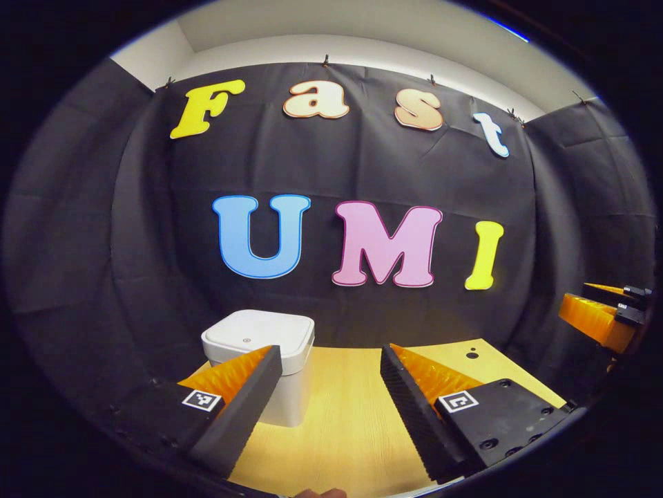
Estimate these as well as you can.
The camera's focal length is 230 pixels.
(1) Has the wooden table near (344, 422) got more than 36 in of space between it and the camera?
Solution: No
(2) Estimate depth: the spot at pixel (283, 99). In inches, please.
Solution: In this image, the depth of the spot at pixel (283, 99) is roughly 24.9 in.
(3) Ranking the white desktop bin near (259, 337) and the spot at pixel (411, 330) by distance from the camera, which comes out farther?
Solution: Depth comparison of the white desktop bin near (259, 337) and the spot at pixel (411, 330): the farther is the spot at pixel (411, 330).
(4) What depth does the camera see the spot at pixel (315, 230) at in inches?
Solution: The distance from the camera to the spot at pixel (315, 230) is 28.5 in.
